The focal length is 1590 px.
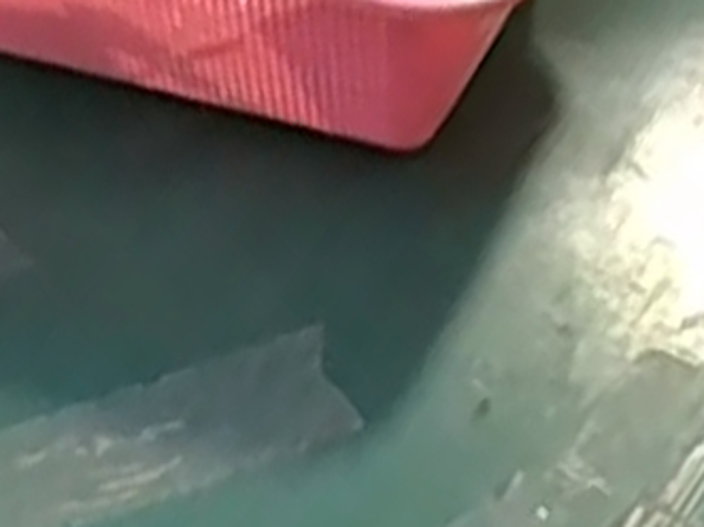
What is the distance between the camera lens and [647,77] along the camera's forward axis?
1.946 feet

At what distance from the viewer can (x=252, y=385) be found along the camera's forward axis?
0.46 metres

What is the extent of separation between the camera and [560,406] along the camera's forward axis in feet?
1.49

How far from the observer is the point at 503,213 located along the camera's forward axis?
0.53m

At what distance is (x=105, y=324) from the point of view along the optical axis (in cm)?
47.1

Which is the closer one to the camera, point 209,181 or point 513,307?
point 513,307

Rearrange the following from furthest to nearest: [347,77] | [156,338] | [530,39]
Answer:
[530,39] → [347,77] → [156,338]

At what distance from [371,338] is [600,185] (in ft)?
0.34

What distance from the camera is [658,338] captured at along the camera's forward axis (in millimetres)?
479

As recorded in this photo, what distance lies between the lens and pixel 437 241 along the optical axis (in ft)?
1.69

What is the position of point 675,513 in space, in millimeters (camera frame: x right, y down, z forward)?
(84, 65, 429)

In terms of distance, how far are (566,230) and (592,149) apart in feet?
0.14

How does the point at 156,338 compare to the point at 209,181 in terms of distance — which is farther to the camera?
the point at 209,181

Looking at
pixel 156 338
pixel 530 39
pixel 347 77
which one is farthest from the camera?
pixel 530 39

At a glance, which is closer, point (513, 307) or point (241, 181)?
point (513, 307)

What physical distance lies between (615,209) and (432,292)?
7.2 cm

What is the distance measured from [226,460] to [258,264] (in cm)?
8.0

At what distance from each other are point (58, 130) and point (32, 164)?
0.02 meters

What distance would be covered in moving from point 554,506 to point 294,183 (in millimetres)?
152

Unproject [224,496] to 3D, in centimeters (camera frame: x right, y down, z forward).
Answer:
(-3.4, 6.1, 42.1)

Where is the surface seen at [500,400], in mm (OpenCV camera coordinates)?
(41, 38, 452)

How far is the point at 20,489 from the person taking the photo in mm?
422

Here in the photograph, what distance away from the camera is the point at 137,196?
0.52m
